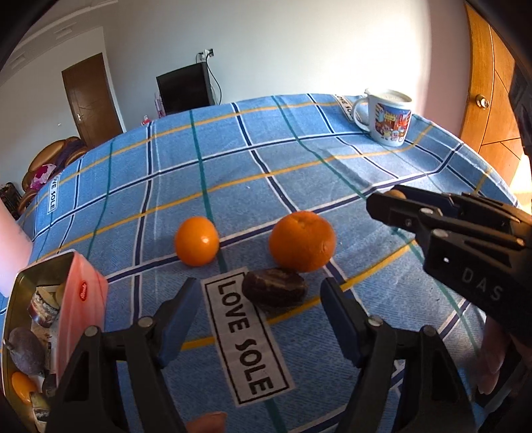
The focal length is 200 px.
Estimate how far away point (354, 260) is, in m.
0.15
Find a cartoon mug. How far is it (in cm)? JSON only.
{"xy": [388, 107], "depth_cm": 24.3}
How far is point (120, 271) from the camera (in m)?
0.16
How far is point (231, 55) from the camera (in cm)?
105.4
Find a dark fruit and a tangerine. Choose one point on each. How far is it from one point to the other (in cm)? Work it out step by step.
Dark fruit: at (276, 287), depth ≈ 10.8 cm
Tangerine: at (302, 239), depth ≈ 12.8 cm
Difference in the image plane ≈ 3.1 cm
Depth difference = 12.8 - 10.8 = 2.0 cm
Distance = √(difference in the image plane² + depth difference²) = √(3.1² + 2.0²) = 3.7 cm
